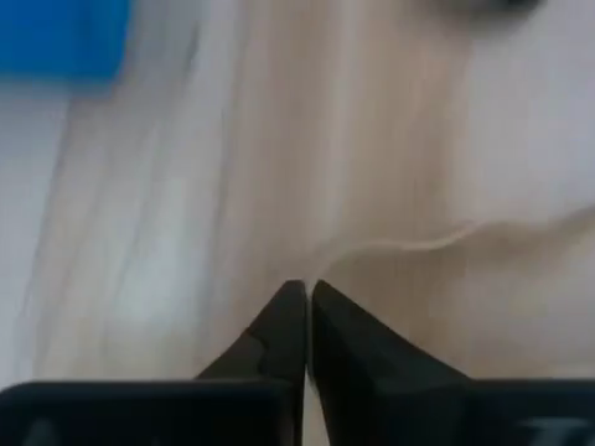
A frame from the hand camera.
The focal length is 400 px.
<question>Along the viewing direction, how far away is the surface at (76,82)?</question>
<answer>Looks like 0.131 m.</answer>
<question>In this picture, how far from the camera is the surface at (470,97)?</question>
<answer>0.147 m, roughly.</answer>
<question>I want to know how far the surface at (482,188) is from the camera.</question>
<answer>It's roughly 0.140 m from the lens.</answer>
